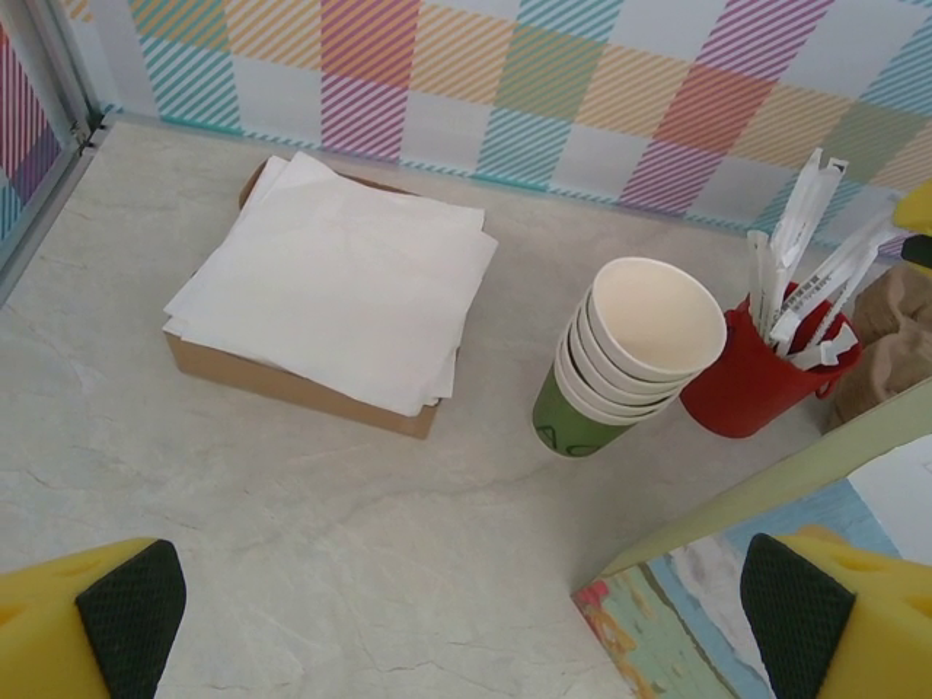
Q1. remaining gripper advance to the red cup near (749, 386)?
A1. The remaining forward travel before the fingers are even with the red cup near (749, 386) is 333 mm.

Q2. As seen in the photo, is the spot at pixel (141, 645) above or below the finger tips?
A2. The spot at pixel (141, 645) appears below the finger tips in the photo.

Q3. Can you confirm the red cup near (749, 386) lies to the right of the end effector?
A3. Yes

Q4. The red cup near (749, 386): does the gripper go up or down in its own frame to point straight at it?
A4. In the tool frame, pointing straight at the red cup near (749, 386) requires the gripper to move down.

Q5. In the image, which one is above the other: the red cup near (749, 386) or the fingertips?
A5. In the image, the red cup near (749, 386) is above the fingertips.

